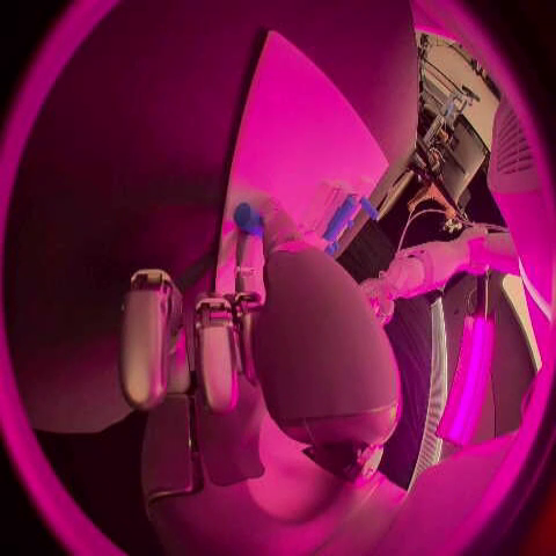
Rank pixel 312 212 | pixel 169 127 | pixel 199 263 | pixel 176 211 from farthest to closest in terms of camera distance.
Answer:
pixel 312 212
pixel 199 263
pixel 176 211
pixel 169 127

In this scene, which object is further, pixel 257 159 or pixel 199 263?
pixel 199 263

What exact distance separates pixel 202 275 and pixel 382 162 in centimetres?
35.2

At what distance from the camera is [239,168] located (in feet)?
0.27

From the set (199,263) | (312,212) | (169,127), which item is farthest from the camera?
(312,212)

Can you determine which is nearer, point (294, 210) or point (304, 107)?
point (304, 107)

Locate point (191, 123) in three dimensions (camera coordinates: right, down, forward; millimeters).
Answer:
(-36, -54, 49)

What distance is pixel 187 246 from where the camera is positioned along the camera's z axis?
97 mm

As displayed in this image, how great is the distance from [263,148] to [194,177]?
1.70 inches

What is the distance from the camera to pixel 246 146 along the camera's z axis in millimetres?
74

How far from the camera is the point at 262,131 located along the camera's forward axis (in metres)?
0.07

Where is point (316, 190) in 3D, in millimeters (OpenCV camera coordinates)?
(46, -76, 157)

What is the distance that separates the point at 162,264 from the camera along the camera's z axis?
9.0 centimetres

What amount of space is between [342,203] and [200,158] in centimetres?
17.0

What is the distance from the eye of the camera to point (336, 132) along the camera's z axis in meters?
0.11

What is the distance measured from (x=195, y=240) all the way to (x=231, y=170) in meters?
0.04

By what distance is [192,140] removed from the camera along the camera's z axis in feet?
0.18

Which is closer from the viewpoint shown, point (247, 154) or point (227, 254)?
point (247, 154)

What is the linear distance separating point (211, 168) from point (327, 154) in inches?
4.21

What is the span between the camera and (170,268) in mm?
97

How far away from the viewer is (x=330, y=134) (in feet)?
0.35

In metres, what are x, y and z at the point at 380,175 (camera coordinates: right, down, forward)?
(0.249, -0.192, 0.287)

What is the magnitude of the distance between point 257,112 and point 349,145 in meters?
0.12
